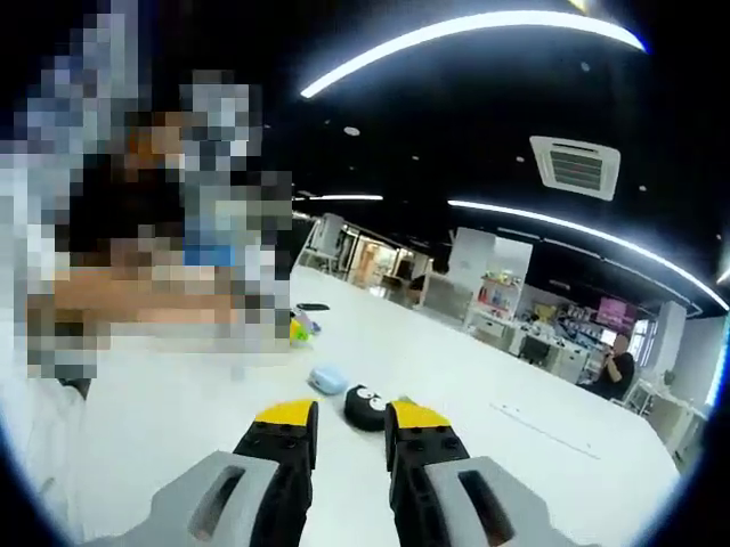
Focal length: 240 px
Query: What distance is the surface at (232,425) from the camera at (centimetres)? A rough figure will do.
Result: Roughly 18 centimetres from the viewpoint.
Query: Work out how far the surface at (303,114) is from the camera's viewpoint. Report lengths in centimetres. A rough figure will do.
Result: 262 centimetres from the camera.
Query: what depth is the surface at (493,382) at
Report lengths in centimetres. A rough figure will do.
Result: Maybe 50 centimetres.
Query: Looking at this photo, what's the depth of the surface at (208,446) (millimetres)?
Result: Estimated at 146 millimetres.
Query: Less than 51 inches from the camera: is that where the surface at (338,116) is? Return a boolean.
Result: False
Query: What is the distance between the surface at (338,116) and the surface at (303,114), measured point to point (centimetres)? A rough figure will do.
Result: Close to 52 centimetres.
